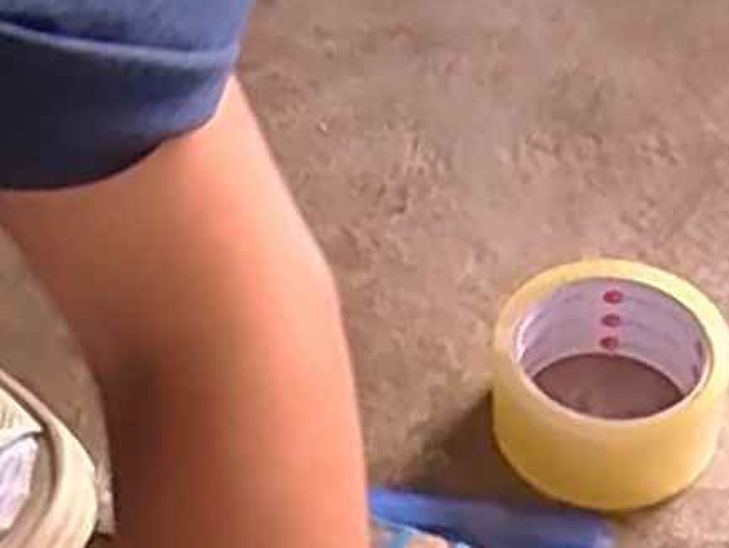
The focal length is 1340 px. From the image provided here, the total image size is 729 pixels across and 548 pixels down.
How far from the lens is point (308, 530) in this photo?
0.284 metres

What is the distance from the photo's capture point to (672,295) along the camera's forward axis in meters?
0.564

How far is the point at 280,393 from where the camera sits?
0.908ft

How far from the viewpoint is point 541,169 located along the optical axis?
692mm

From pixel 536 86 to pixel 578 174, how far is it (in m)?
0.072

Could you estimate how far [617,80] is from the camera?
73.7 centimetres

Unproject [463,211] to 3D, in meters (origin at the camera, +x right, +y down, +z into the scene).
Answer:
(0.050, -0.031, 0.673)

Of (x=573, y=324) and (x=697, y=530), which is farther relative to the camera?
(x=573, y=324)

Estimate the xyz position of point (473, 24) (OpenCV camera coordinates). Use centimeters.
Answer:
(6.3, -14.4, 77.2)

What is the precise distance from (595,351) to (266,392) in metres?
0.353

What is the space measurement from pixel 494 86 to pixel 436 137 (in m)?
0.048

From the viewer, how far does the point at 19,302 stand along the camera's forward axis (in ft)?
2.132

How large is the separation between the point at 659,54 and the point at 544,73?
0.206 feet

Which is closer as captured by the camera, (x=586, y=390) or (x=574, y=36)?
(x=586, y=390)

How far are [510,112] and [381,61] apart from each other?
0.284ft

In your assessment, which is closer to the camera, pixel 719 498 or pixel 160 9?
pixel 160 9

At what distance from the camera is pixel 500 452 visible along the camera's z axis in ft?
1.876

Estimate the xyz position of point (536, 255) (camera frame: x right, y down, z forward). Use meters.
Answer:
(0.083, -0.009, 0.651)

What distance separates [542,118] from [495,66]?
44 mm

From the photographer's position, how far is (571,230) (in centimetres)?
66.1

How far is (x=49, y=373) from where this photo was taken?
0.642 meters

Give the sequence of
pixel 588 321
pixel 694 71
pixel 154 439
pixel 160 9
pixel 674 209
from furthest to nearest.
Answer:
pixel 694 71 > pixel 674 209 > pixel 588 321 > pixel 154 439 > pixel 160 9

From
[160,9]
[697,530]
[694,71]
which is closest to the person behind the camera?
[160,9]
